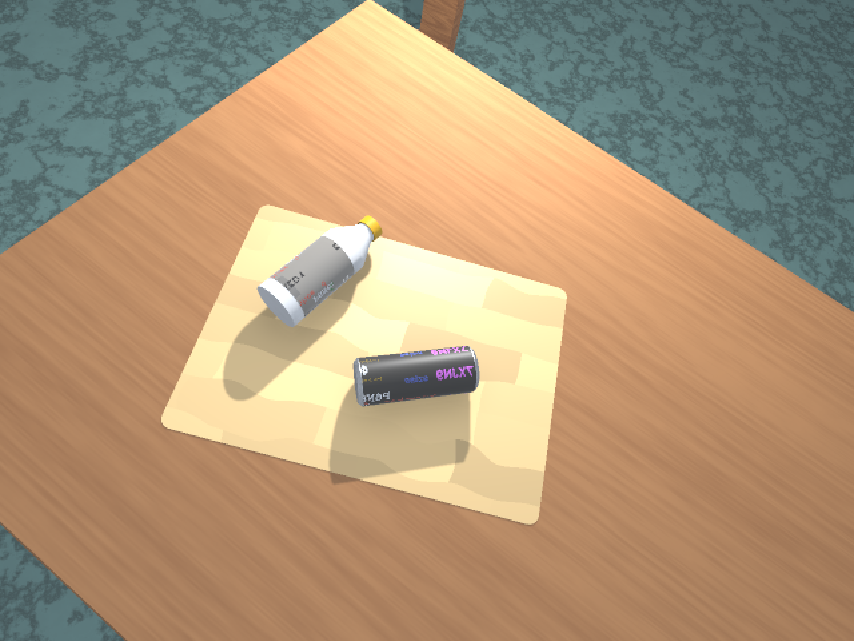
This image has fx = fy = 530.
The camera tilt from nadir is 26 deg.
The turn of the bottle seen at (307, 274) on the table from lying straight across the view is 49 deg.
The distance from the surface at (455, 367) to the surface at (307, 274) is 0.193 m.
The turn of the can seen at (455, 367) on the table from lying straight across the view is 10 deg.
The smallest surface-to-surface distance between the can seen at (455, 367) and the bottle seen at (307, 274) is 0.078 m.
